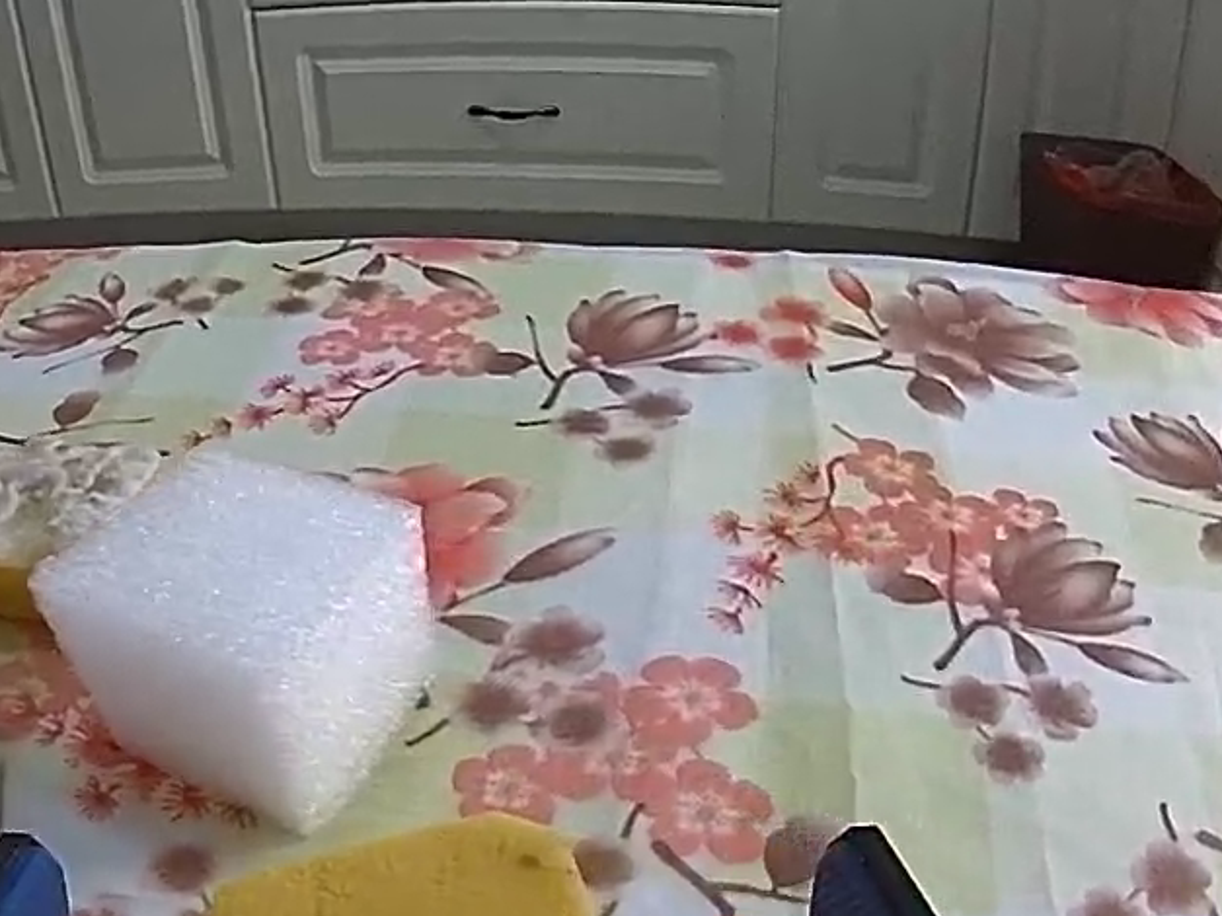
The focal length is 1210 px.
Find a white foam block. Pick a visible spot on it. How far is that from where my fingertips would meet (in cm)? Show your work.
Where the fingertips would meet: at (450, 882), depth ≈ 12.9 cm
White foam block: at (242, 620), depth ≈ 23.4 cm
Ahead = object depth - fingertip depth = 23.4 - 12.9 = 10.5 cm
Right of the fingertips ≈ -4.0 cm
Down from the fingertips ≈ -2.3 cm
Distance = √(ahead² + right² + down²) = √(10.5² + (-4.0)² + (-2.3)²) = 11.5 cm
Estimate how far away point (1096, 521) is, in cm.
31.3
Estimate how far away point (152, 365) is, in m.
0.418
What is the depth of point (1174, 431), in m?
0.343
